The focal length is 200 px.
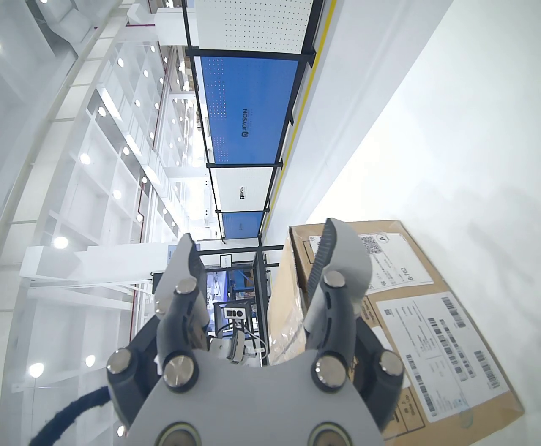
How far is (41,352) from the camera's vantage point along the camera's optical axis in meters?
2.718

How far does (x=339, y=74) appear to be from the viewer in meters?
1.427

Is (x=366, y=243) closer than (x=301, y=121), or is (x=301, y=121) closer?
(x=366, y=243)

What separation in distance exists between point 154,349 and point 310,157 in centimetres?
222.3

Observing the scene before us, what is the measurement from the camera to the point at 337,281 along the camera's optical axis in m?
0.077

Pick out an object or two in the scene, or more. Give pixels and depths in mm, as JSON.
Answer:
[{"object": "box", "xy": [406, 303], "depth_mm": 203}]

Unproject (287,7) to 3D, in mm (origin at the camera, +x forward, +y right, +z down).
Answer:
(1437, 189, -1684)

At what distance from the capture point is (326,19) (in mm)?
1478

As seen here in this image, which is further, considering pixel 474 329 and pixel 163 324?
pixel 474 329

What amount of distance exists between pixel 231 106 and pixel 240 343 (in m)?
2.318

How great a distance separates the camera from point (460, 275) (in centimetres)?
20.1

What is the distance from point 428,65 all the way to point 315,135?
6.142 ft

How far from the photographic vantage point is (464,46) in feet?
0.550

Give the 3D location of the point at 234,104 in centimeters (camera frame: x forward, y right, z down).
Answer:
(213.8, -31.7, -128.3)

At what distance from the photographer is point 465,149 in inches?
7.25

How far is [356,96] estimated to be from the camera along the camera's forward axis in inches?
50.47

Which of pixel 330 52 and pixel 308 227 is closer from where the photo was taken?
pixel 308 227

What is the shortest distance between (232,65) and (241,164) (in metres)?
1.281
